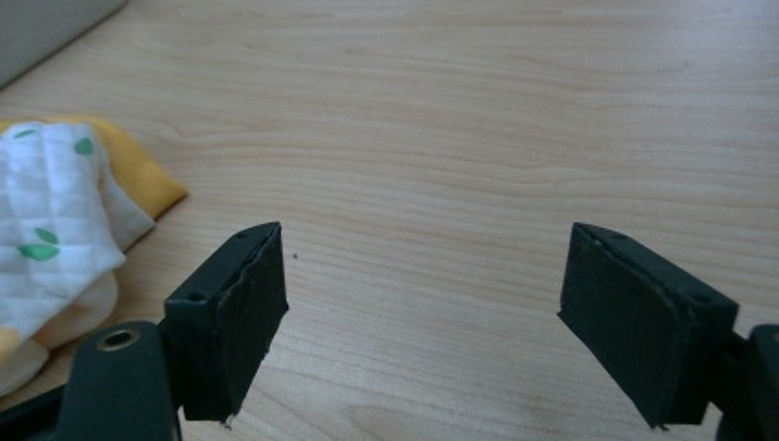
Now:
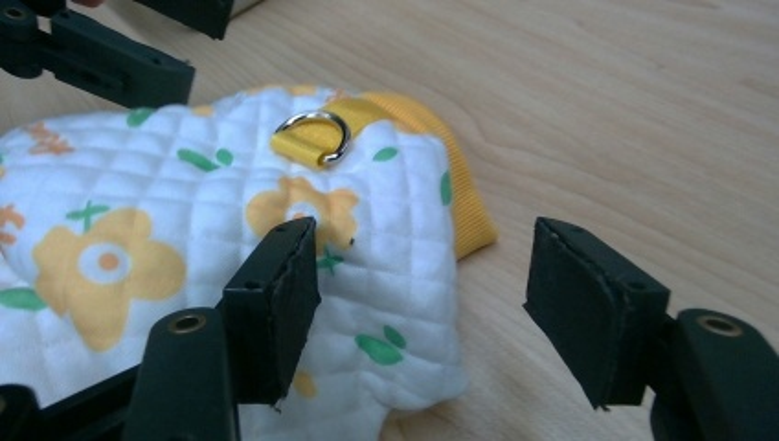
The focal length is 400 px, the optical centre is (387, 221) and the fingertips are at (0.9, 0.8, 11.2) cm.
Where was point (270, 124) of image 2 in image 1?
out of view
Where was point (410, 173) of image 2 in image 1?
[47, 141]
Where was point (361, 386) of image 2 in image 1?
[33, 285]
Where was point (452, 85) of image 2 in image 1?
[158, 110]
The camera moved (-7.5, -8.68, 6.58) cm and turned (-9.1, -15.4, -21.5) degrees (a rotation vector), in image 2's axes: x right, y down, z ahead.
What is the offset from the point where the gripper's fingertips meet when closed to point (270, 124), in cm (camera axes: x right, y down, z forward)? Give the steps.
Same point in image 1: out of view, so can't triangulate
Depth ≈ 12.6 cm
Right of the camera = (x - centre x) · depth / focal length = (270 - 387) · 12.6 / 400 = -3.7 cm
Down from the camera = (y - centre y) · depth / focal length = (124 - 221) · 12.6 / 400 = -3.1 cm
Offset = (right, down, depth) - fingertips = (-3.7, -3.1, 12.6) - (0.9, 0.8, 11.2) = (-4.6, -3.9, 1.4) cm
Would closing now pinch that exact spot? no
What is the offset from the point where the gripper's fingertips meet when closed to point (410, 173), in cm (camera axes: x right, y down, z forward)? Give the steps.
Same point in image 1: (47, 141)
Lens distortion: small
Corrected for the turn = (47, 141) rotated by (9.1, 15.4, 21.5) degrees = (240, 0)
Shift in y = 0 - 173 = -173 px
Pixels from centre = 0 - 221 = -221 px
Depth = (focal length · move down - pixels from centre · move ahead) / shift = (400 · (-8.68) - (-221) · 6.58) / (-173) = (-3472 - (-1454.18)) / (-173) = -2017.82 / (-173) = 11.7 cm
Right of the camera = (x - centre x) · depth / focal length = (410 - 387) · 11.7 / 400 = 0.7 cm
Down from the camera = (y - centre y) · depth / focal length = (173 - 221) · 11.7 / 400 = -1.4 cm
Offset = (right, down, depth) - fingertips = (0.7, -1.4, 11.7) - (0.9, 0.8, 11.2) = (-0.2, -2.2, 0.5) cm
Would closing now pinch that exact spot? no
